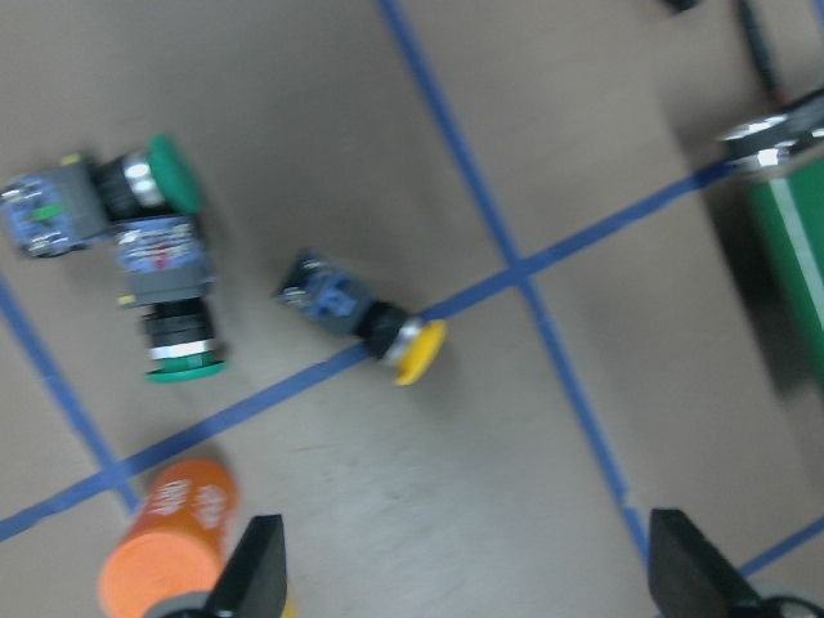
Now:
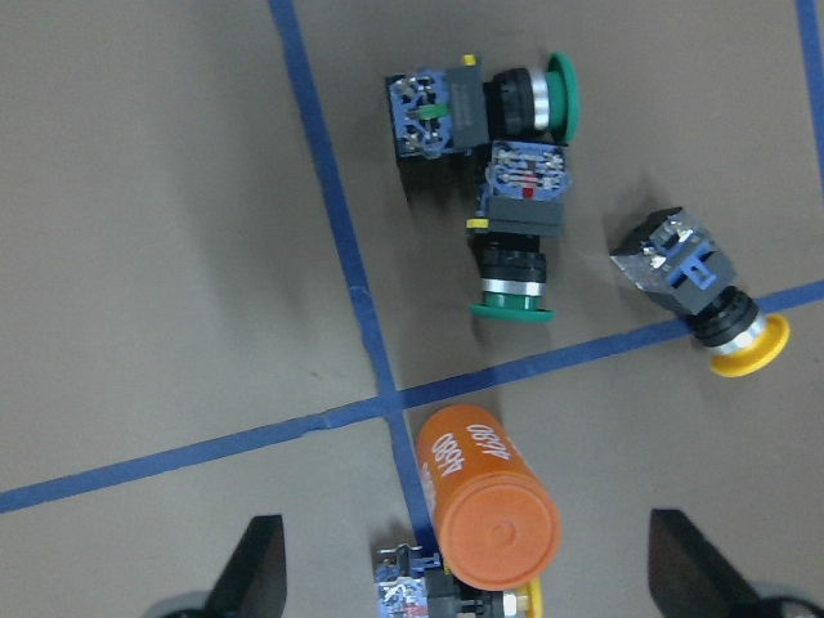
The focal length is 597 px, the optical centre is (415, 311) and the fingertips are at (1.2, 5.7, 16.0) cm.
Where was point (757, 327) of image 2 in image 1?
[407, 337]
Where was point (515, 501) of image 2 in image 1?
[165, 551]
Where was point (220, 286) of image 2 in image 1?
out of view
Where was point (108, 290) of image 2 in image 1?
out of view
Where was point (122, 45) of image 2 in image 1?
out of view
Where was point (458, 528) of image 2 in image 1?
[116, 584]
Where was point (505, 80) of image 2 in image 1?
[107, 170]
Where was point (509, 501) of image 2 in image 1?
[159, 553]
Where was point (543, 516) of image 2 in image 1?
[194, 557]
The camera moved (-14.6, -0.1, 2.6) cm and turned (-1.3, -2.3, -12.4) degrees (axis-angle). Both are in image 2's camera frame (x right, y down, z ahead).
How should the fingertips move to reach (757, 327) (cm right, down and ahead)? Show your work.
Same point in image 1: (407, 337)
Lens distortion: small
Corrected for the turn = (407, 337) rotated by (1.3, 2.3, 12.4) degrees = (427, 324)
Disparity in x = 427 − 757 = -330 px
Pixels from centre = 427 − 415 = 12 px
Depth = (focal length × move right − pixels from centre × move ahead) / disparity = (597 × (-14.6) − 12 × 2.6) / (-330) = (-8716.2 − 31.2) / (-330) = -8747.4 / (-330) = 26.5 cm
Right of the camera = (x − centre x) × depth / focal length = (757 − 415) × 26.5 / 597 = 15.2 cm
Down from the camera = (y − centre y) × depth / focal length = (327 − 311) × 26.5 / 597 = 0.7 cm
Offset = (right, down, depth) − fingertips = (15.2, 0.7, 26.5) − (1.2, 5.7, 16.0) = (14.0, -5.0, 10.5) cm
Would closing now pinch that exact spot? no
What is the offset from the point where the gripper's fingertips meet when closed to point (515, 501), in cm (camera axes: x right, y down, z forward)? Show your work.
Same point in image 1: (165, 551)
Lens distortion: small
Corrected for the turn = (165, 551) rotated by (1.3, 2.3, 12.4) degrees = (152, 477)
Disparity in x = 152 − 515 = -363 px
Pixels from centre = 152 − 415 = -263 px
Depth = (focal length × move right − pixels from centre × move ahead) / disparity = (597 × (-14.6) − (-263) × 2.6) / (-363) = (-8716.2 − (-683.8)) / (-363) = -8032.4 / (-363) = 22.1 cm
Right of the camera = (x − centre x) × depth / focal length = (515 − 415) × 22.1 / 597 = 3.7 cm
Down from the camera = (y − centre y) × depth / focal length = (501 − 311) × 22.1 / 597 = 7.0 cm
Offset = (right, down, depth) − fingertips = (3.7, 7.0, 22.1) − (1.2, 5.7, 16.0) = (2.5, 1.3, 6.1) cm
Would closing now pinch that exact spot? no
